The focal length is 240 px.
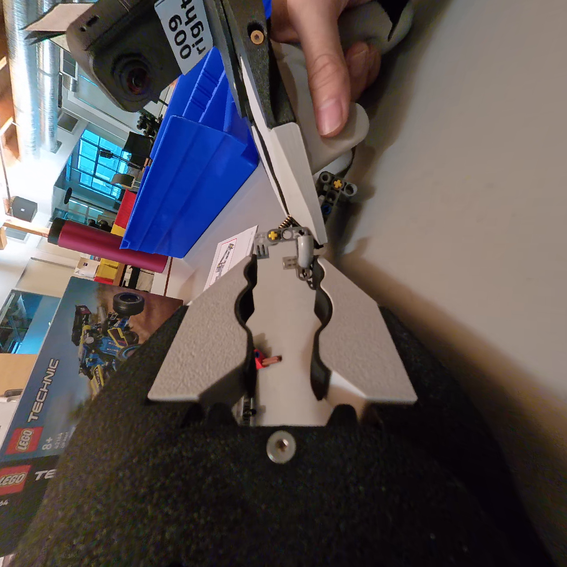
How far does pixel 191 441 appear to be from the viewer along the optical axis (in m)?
0.051

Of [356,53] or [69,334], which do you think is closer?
[356,53]

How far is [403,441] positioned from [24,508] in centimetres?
34.5

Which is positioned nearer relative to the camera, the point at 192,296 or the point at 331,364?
the point at 331,364

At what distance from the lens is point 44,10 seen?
3729mm

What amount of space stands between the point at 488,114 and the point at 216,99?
1.364 ft

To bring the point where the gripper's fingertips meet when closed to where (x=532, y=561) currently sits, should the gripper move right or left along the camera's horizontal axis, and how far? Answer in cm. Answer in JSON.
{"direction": "right", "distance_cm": 4.1}

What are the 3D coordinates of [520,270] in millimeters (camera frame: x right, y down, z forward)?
(83, -5, 84)

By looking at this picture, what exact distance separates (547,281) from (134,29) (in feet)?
0.751

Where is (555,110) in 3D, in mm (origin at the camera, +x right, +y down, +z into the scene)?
(101, -64, 88)

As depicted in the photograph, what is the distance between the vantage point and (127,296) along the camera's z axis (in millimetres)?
330

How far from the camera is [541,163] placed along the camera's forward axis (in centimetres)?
8.7

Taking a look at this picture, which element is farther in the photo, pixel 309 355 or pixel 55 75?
pixel 55 75

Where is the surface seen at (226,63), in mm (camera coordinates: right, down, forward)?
(-37, -143, 154)

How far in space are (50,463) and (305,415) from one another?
27.3 cm

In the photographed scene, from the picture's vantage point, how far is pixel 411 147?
13.2 centimetres

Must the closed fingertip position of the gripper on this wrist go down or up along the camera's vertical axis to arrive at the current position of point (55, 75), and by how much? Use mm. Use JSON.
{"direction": "up", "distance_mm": 3893}

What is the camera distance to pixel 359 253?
14.0 centimetres

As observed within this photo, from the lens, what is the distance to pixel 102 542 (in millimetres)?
38

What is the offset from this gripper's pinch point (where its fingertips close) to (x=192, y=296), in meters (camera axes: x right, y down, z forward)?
(-0.139, 0.034, 0.209)

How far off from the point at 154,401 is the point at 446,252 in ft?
0.399

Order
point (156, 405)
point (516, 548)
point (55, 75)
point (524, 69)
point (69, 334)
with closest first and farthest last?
point (516, 548) → point (156, 405) → point (524, 69) → point (69, 334) → point (55, 75)

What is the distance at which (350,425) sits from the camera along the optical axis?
57 millimetres

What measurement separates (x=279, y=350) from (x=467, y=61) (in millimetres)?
195

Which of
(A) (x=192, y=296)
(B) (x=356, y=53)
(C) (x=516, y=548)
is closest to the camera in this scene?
(C) (x=516, y=548)

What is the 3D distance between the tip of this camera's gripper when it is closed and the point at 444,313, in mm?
90

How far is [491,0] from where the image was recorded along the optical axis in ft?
0.389
